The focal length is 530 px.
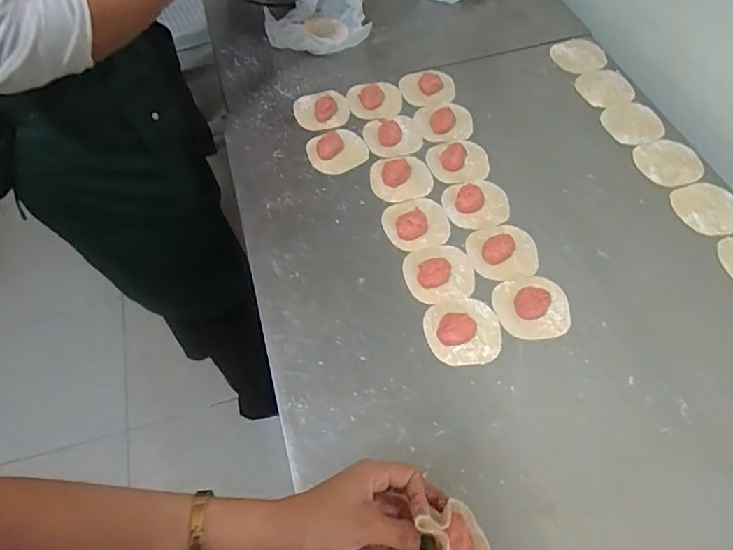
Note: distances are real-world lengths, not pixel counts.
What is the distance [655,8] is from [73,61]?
80.1 centimetres

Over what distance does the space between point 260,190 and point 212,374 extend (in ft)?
2.71

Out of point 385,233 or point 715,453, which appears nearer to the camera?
point 715,453

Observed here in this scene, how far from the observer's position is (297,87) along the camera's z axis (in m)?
0.79

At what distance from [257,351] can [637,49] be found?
0.90 meters

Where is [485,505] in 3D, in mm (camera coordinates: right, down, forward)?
(106, 207, 486)

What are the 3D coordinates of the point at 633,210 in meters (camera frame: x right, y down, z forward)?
(0.328, -0.080, 0.651)

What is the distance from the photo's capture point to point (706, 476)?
502 mm

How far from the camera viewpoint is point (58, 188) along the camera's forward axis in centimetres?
66.1

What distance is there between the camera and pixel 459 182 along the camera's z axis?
679mm

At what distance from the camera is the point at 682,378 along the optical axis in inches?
21.22

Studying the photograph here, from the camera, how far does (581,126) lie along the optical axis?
28.52 inches

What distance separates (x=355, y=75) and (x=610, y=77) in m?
0.38

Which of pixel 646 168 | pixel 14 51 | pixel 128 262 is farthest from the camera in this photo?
pixel 128 262

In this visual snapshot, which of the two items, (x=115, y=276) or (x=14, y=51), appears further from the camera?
(x=115, y=276)

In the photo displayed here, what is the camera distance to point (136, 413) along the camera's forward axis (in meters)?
1.35

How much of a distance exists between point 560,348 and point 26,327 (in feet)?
5.05

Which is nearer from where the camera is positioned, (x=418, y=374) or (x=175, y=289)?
(x=418, y=374)

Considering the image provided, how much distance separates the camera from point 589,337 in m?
0.57

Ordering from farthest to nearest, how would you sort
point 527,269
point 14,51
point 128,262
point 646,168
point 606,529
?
point 128,262 → point 646,168 → point 527,269 → point 606,529 → point 14,51

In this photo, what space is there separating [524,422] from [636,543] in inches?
5.23

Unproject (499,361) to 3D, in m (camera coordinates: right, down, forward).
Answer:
(0.139, 0.090, 0.556)

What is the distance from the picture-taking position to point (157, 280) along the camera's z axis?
2.595ft
